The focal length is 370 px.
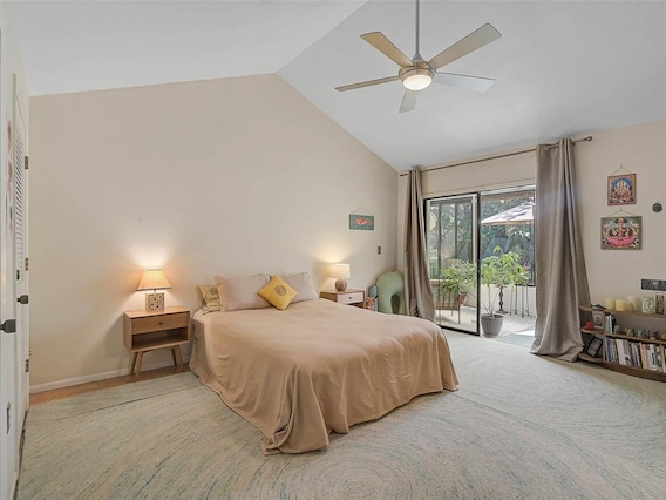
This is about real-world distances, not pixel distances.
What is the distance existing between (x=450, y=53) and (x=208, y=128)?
2.92m

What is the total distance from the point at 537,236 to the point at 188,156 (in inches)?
162

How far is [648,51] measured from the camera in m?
2.86

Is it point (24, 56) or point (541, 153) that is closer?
point (24, 56)

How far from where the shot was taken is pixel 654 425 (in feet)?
8.31

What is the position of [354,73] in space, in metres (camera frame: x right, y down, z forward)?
(0.25, -1.96, 4.09)

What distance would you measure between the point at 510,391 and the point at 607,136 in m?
2.90

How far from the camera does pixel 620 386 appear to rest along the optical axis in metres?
3.23

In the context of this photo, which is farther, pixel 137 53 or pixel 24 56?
pixel 137 53

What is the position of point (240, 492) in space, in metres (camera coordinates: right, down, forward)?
(-0.48, 1.28, 1.96)

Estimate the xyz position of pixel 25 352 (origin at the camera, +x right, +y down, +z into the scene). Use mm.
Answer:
(-2339, 781, 2907)

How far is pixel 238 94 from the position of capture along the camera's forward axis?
4403mm

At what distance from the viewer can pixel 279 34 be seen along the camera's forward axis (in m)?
3.33

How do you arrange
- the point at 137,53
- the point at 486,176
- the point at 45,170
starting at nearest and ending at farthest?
1. the point at 137,53
2. the point at 45,170
3. the point at 486,176

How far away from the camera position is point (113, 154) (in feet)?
12.0

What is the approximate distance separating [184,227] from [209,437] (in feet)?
7.58

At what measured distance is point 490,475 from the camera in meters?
2.03

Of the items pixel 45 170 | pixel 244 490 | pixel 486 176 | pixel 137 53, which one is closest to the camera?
pixel 244 490

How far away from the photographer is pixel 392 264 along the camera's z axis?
6.15 metres

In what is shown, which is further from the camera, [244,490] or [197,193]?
[197,193]

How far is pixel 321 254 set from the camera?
17.1ft

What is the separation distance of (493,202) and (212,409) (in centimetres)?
647

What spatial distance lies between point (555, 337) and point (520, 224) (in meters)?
3.30
